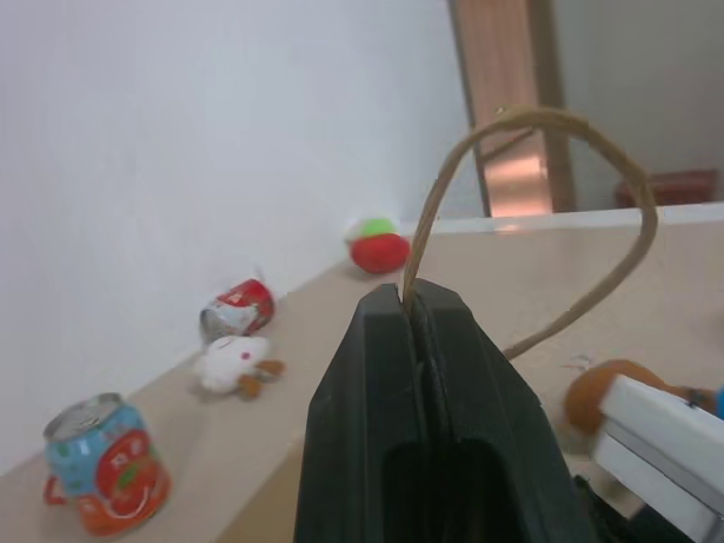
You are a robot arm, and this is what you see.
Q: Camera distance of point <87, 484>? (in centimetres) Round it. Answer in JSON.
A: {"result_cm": 33}
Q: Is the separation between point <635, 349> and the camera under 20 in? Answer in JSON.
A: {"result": true}
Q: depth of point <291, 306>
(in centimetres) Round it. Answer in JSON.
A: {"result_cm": 71}
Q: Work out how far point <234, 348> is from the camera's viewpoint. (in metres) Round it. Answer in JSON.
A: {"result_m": 0.52}
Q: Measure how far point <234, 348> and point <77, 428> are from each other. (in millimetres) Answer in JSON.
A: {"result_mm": 190}
